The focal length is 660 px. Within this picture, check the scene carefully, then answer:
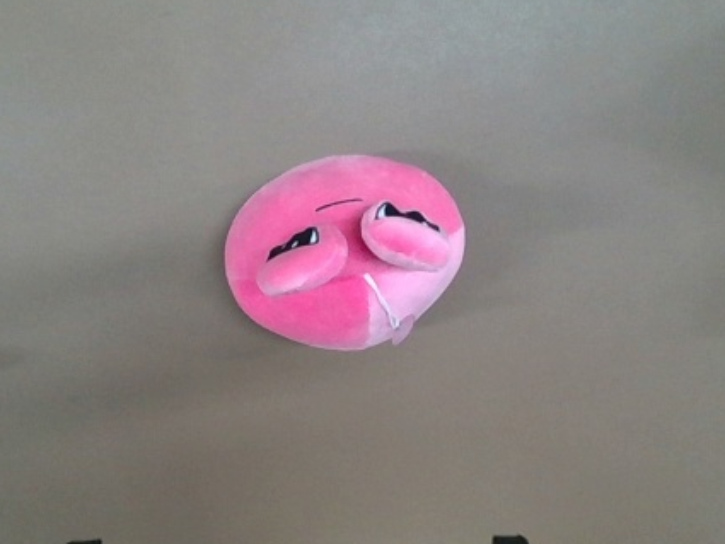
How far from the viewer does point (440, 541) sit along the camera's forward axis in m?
0.666

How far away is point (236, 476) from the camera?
0.644m

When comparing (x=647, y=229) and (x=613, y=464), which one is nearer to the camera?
(x=647, y=229)

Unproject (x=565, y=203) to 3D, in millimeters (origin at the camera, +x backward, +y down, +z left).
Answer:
(-592, -60, -179)

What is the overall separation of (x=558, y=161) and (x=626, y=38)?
0.365 feet

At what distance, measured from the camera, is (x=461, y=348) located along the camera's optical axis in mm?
620

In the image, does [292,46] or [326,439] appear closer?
[292,46]

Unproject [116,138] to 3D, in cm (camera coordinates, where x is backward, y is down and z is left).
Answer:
(-56.9, -11.4, 21.2)

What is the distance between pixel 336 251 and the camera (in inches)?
15.81

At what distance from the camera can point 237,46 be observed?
0.555 metres

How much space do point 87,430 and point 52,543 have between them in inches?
5.47

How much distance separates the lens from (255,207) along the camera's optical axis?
20.07 inches

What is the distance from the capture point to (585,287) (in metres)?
0.610

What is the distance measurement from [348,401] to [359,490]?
97mm

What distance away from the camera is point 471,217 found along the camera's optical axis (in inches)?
23.33

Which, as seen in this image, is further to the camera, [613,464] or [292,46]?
[613,464]

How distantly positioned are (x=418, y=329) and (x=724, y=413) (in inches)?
12.31

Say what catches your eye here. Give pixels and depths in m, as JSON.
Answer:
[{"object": "pink toy", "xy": [342, 249], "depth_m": 0.405}]
